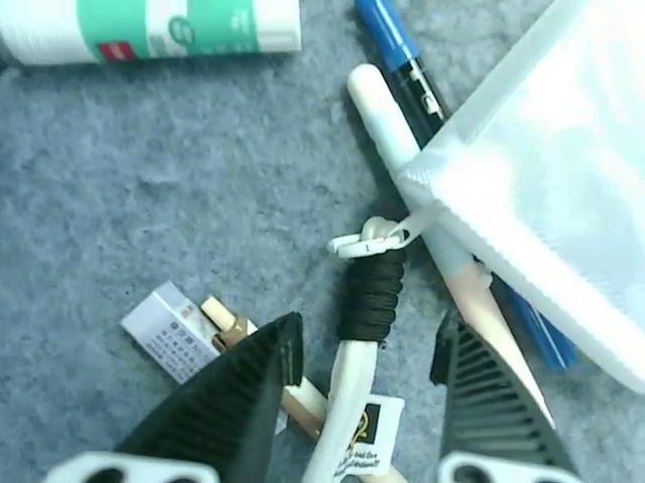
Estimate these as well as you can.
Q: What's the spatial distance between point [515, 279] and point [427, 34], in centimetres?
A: 8.3 cm
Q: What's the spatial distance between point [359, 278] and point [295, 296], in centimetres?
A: 2.4 cm
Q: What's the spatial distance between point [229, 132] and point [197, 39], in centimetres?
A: 2.9 cm
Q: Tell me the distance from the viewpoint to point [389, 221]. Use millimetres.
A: 148 mm
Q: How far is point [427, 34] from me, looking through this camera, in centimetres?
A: 14.6 cm
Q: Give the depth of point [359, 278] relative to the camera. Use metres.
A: 0.145 m
